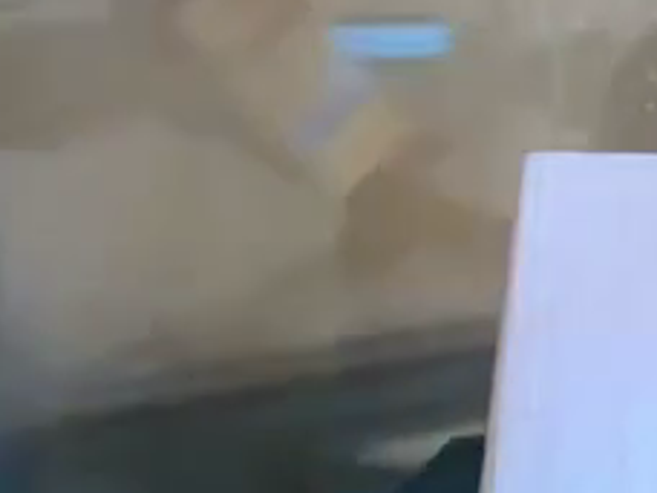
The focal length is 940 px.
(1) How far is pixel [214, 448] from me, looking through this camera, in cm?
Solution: 29.4
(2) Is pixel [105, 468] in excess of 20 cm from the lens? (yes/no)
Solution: Yes
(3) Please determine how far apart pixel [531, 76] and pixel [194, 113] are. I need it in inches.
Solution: 4.4
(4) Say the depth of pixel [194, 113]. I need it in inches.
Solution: 10.5
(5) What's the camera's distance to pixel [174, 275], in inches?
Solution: 10.9
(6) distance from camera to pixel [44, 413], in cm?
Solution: 27.1
